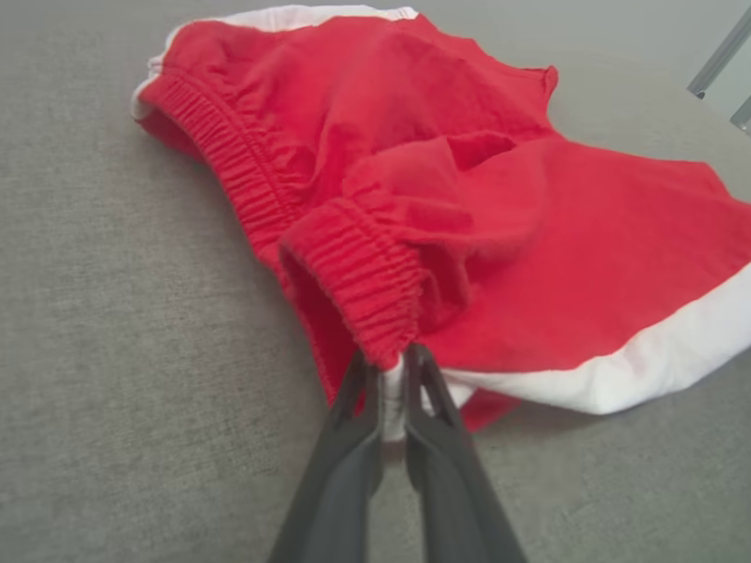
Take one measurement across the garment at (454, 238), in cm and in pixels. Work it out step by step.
Actual span: about 27.0 cm
Opposite edges: (133, 105), (734, 355)
Span in the image = sqrt((734 - 133)^2 + (355 - 105)^2) = 651 px
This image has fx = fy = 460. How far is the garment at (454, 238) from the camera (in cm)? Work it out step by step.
Depth = focal length * actual span / span in the image = 460 * 27.0 / 651 = 19.1 cm
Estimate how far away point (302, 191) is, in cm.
15.2
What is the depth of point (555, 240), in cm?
21.6
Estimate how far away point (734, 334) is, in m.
0.199
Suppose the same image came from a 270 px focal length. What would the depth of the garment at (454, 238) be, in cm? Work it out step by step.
Depth = focal length * actual span / span in the image = 270 * 27.0 / 651 = 11.2 cm
